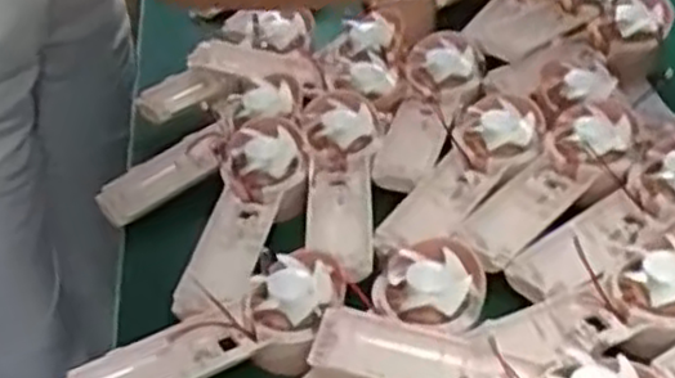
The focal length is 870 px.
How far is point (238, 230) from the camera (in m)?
0.577
